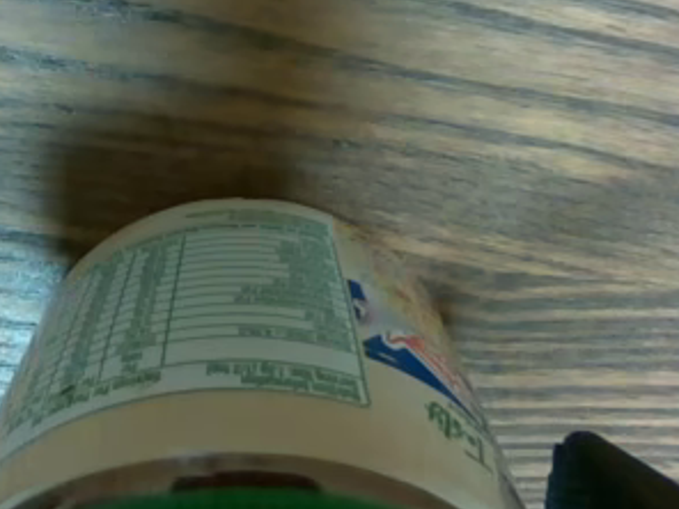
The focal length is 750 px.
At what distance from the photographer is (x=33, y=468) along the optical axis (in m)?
0.07

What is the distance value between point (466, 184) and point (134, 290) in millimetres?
55

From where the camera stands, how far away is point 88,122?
4.15 inches

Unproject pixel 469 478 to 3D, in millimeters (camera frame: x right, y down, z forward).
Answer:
(12, 21, 74)

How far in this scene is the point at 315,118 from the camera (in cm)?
10.9

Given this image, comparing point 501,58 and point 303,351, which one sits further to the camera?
point 501,58

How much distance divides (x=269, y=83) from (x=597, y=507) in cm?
6.7

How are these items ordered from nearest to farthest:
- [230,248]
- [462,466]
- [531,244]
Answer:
1. [462,466]
2. [230,248]
3. [531,244]

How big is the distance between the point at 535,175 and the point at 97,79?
0.221 feet

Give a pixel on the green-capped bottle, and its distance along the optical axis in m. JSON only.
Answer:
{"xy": [216, 335], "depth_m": 0.078}

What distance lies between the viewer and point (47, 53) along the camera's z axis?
0.328 feet

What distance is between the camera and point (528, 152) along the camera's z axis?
4.55 inches

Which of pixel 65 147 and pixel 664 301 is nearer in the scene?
pixel 65 147

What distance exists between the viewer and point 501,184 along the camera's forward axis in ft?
0.39

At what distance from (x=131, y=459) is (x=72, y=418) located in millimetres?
11

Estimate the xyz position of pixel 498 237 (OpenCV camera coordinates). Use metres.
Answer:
(0.025, -0.003, 0.122)

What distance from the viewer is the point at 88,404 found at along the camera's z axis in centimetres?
7.2

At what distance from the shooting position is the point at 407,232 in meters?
0.12
